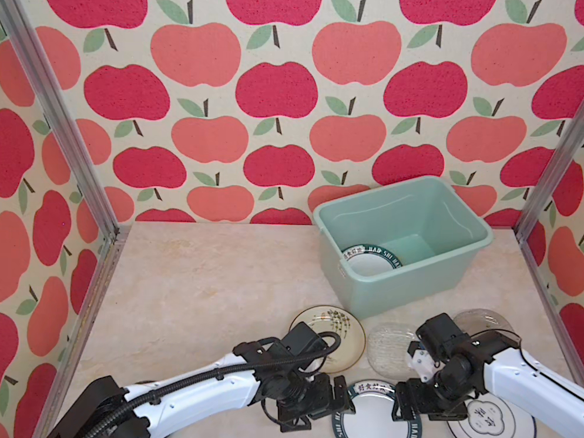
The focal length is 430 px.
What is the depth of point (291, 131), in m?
1.045
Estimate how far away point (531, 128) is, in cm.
104.0
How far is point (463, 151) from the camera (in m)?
1.094
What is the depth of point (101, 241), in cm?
125.4
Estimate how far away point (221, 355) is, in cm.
98.2
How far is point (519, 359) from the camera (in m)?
0.582
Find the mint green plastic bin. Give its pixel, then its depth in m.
(401, 246), 1.154 m
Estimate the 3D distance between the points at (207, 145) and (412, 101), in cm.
50.0
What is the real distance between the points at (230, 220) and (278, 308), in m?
0.341
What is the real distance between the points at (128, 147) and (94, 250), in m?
0.322
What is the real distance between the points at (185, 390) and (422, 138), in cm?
84.7
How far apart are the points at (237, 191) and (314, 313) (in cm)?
40.5
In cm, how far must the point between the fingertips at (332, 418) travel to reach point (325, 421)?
8.4
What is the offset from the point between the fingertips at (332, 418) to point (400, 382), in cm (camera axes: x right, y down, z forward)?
12.1, -7.6, -2.9
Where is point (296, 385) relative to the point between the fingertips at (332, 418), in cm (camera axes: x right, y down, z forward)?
-6.7, -9.2, -11.0
